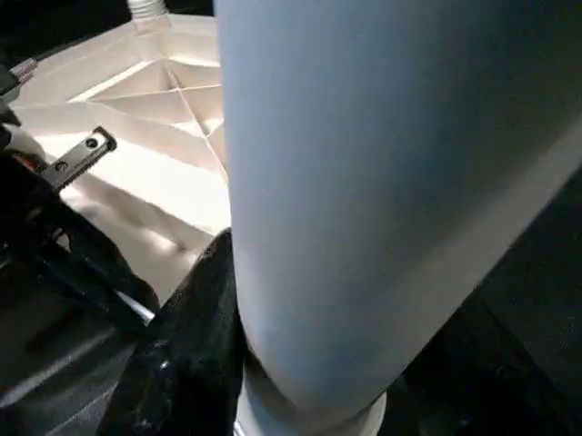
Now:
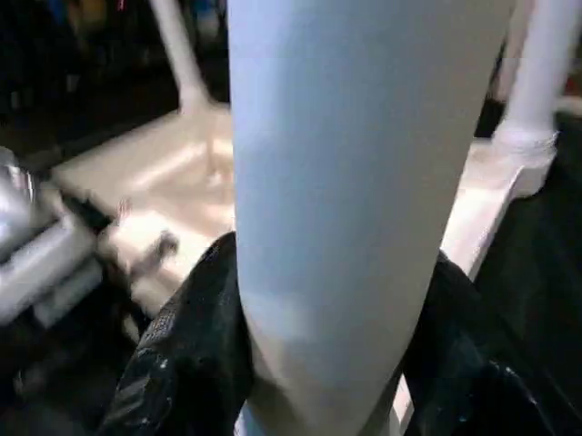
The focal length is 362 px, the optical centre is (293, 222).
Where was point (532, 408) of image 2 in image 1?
on the gripper
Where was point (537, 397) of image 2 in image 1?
on the gripper
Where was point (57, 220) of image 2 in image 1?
out of view
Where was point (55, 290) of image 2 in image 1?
out of view
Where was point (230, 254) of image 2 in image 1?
on the gripper
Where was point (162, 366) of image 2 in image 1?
on the gripper
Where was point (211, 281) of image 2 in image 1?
on the gripper
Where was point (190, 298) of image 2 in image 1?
on the gripper
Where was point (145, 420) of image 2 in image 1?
on the gripper
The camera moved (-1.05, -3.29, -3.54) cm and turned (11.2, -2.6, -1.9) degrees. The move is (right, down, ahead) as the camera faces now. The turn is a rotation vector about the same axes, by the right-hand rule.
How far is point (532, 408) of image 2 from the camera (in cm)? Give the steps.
Match in image 1: it moves with the camera, so can't triangulate
Estimated depth ~ 5.2 cm
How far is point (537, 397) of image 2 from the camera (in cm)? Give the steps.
Match in image 1: it moves with the camera, so can't triangulate
Estimated depth ~ 5.2 cm
